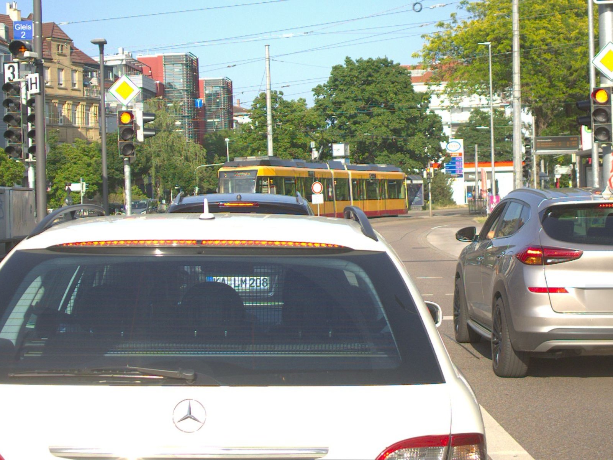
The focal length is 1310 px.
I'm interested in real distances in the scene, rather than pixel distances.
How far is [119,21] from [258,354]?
1993cm

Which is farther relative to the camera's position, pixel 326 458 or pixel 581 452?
pixel 581 452

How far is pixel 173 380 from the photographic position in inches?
138

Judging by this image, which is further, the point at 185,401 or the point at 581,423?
the point at 581,423

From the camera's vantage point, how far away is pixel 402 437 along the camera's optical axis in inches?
134

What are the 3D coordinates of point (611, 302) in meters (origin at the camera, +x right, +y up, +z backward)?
(2.45, -0.58, -10.61)

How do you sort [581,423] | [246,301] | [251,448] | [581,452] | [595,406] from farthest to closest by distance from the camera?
[595,406] > [581,423] > [581,452] > [246,301] > [251,448]

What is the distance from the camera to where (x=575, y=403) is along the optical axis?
405 inches

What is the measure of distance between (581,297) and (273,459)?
789 centimetres

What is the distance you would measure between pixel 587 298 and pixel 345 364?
695cm

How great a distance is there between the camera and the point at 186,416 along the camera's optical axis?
3373 millimetres

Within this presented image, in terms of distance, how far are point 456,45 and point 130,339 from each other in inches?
2692

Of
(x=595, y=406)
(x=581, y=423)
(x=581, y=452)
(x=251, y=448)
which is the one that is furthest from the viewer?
(x=595, y=406)

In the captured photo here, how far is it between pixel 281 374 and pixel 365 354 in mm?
518

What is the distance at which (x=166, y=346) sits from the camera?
3412mm

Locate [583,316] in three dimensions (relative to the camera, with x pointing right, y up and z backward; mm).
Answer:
(2217, -684, -10539)

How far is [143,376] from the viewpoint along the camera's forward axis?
344 centimetres

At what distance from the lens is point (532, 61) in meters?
68.2

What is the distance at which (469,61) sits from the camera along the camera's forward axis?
72180 mm

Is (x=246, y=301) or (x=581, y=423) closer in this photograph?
(x=246, y=301)

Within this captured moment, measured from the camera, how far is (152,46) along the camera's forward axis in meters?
22.9

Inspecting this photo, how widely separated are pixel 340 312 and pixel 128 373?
0.63 meters

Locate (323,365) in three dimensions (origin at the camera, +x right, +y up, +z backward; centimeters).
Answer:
(5, -41, -399)
